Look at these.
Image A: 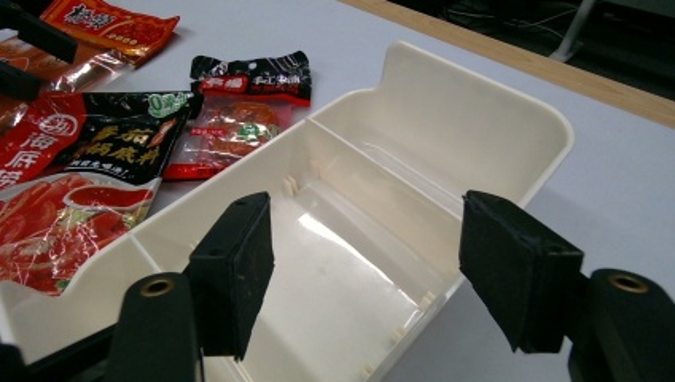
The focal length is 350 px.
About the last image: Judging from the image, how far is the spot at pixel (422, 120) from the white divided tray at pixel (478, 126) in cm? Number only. 4.1
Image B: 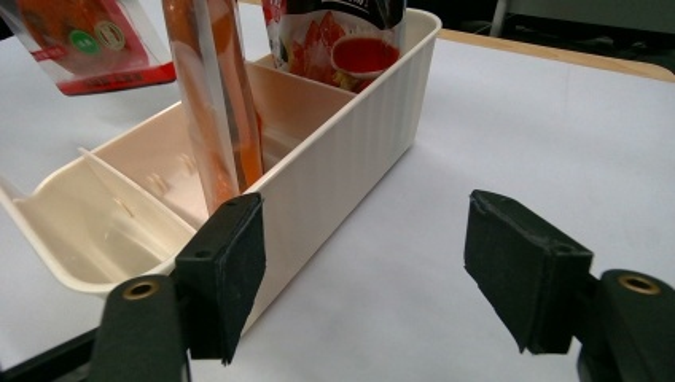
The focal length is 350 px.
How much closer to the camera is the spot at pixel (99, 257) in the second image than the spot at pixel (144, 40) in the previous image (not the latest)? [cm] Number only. 17.9
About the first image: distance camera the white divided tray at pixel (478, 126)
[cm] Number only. 20.9
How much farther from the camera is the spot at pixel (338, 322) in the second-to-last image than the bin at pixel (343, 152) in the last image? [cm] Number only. 2.9
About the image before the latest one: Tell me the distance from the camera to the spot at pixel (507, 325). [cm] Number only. 7.6
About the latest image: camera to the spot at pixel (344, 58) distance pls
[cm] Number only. 21.0
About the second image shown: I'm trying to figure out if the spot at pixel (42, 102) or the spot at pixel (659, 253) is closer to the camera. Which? spot at pixel (659, 253)
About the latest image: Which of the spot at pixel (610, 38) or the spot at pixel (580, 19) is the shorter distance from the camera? spot at pixel (580, 19)
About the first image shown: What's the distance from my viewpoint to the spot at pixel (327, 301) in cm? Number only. 20.7
